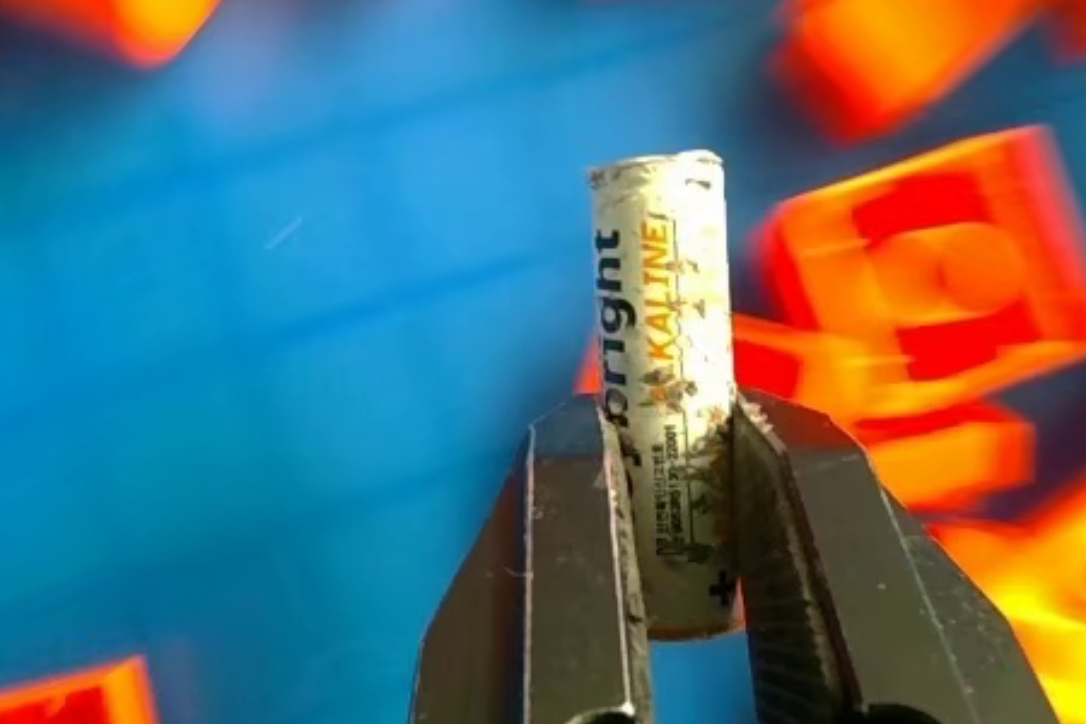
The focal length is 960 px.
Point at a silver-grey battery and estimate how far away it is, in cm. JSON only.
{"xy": [664, 339], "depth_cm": 9.3}
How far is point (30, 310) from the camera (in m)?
0.145
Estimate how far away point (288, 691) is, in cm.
14.4
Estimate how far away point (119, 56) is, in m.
0.146
